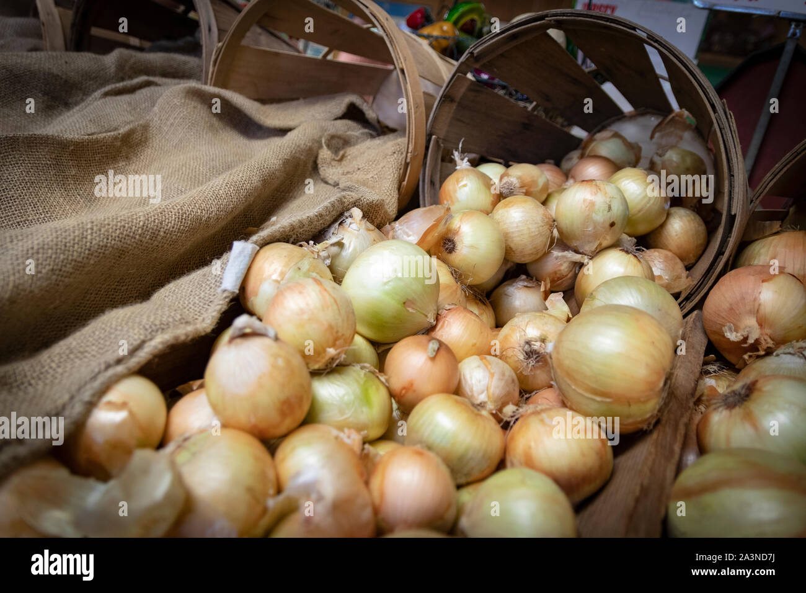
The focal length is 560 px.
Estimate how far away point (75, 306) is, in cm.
38.4
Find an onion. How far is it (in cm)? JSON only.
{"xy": [612, 365], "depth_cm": 36.4}
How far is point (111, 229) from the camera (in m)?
0.384
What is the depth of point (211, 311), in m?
0.393
